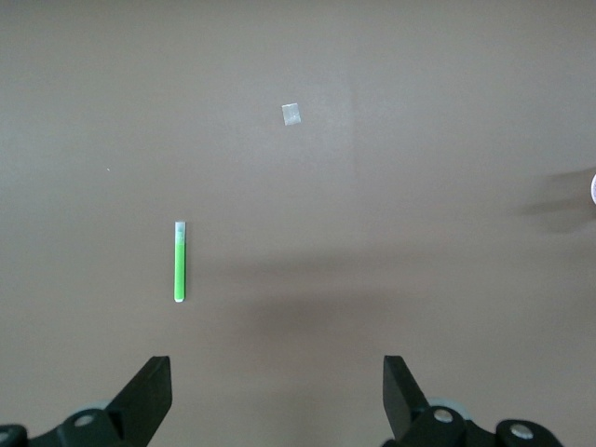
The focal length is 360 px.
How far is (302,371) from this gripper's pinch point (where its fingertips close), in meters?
0.475

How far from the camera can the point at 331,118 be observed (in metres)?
0.546

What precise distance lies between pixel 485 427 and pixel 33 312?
0.792m

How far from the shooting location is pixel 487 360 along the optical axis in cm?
58.6

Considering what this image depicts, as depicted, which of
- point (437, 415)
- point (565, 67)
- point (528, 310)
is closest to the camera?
point (437, 415)

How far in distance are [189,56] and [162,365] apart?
1.715ft

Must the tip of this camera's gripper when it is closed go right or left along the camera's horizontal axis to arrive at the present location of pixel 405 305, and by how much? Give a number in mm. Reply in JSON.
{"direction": "right", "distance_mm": 179}

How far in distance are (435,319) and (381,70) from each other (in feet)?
1.305

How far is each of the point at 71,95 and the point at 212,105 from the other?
226 millimetres

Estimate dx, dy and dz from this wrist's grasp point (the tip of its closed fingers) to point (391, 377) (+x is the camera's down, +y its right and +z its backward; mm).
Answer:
(-6, 44, 31)

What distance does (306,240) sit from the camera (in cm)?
57.4

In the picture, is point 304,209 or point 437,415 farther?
point 304,209

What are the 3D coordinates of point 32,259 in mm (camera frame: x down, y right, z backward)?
(53, -451, -600)

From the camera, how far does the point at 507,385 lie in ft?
1.934

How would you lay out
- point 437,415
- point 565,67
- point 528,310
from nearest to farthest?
point 437,415, point 565,67, point 528,310

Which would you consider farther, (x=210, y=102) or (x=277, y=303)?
(x=277, y=303)

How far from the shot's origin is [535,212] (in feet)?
1.805

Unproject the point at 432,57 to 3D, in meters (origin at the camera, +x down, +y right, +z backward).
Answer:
(-0.250, 0.193, -0.526)

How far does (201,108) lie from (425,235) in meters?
0.398

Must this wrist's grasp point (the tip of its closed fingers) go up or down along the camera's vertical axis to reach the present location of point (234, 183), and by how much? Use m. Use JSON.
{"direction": "up", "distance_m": 0.131}

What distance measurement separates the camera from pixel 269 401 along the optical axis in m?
0.615

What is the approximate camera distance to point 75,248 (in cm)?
59.4

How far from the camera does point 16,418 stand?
642 millimetres

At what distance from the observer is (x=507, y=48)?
20.45 inches

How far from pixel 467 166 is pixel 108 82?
1.862 ft

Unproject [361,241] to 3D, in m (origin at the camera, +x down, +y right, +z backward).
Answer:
(0.022, 0.096, -0.570)

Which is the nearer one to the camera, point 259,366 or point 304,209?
point 304,209
